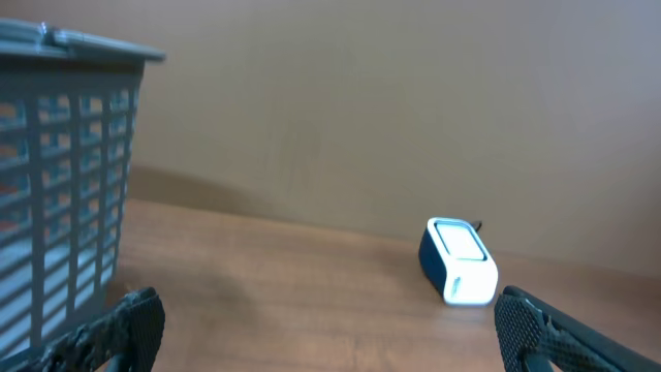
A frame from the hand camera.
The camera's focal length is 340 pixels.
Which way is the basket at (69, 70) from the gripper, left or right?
Should be left.
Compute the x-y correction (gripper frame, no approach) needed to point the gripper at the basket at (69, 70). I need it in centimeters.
You'd move 17.1 cm left and 4.5 cm up.
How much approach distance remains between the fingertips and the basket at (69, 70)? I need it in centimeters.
15.7 cm more.
